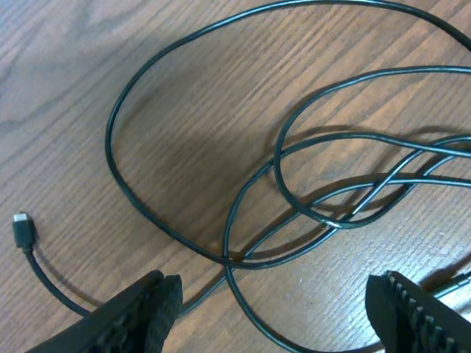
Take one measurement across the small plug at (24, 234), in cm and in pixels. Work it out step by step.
True size: about 2.9 cm
Endpoints: (24, 212), (24, 250)
Size in pixels = 250 - 212 = 38 px
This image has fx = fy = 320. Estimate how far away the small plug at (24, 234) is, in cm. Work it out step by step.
Depth = focal length * true size / size in pixels = 320 * 2.9 / 38 = 24.4 cm
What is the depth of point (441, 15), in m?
0.228
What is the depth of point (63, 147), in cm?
25.4
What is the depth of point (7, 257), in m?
0.246
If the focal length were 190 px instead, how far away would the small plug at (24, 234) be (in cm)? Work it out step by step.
Depth = focal length * true size / size in pixels = 190 * 2.9 / 38 = 14.5 cm
